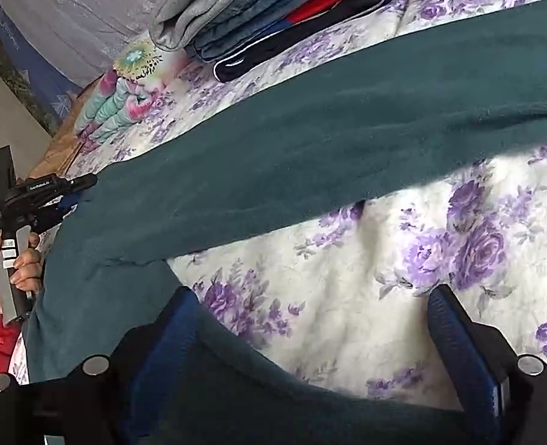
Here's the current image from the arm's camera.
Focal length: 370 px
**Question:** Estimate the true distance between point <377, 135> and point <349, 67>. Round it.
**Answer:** I get 8 centimetres.

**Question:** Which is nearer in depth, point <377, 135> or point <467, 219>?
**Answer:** Point <467, 219> sits closer.

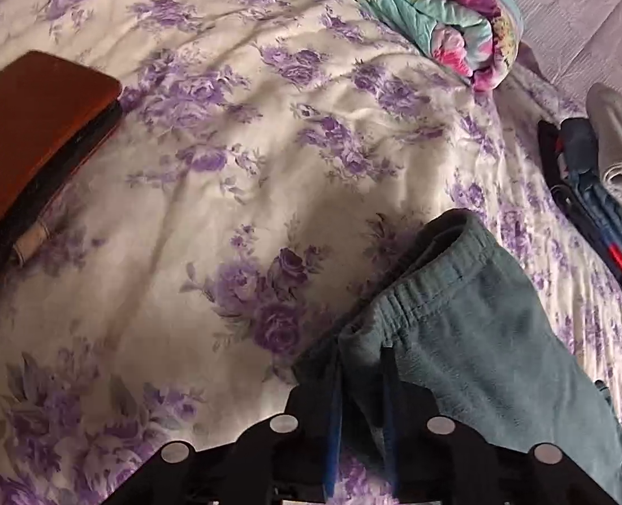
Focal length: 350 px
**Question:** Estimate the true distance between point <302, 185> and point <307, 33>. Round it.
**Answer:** I get 16 centimetres.

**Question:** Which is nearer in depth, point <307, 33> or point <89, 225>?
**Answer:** Point <89, 225> sits closer.

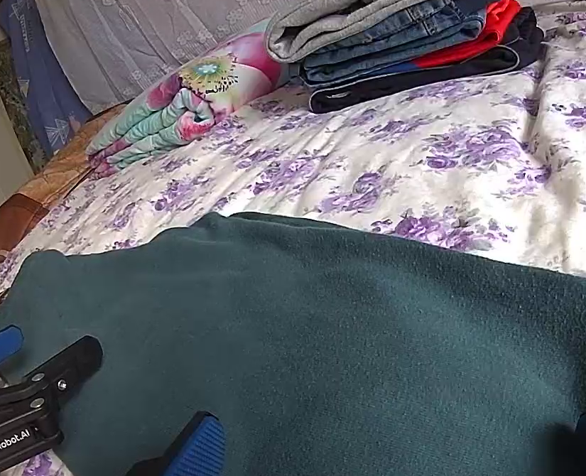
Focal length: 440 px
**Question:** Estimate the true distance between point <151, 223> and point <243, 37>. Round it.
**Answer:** I get 43 centimetres.

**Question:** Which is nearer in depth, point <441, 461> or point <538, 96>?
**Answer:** Point <441, 461> sits closer.

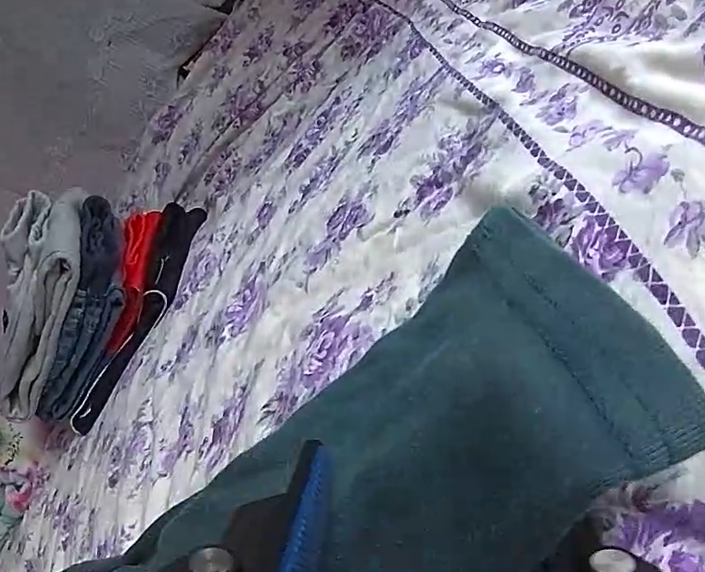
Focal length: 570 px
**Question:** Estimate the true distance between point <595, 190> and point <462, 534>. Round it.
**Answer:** I get 9 centimetres.

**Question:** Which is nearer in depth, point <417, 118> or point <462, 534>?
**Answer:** Point <462, 534> sits closer.

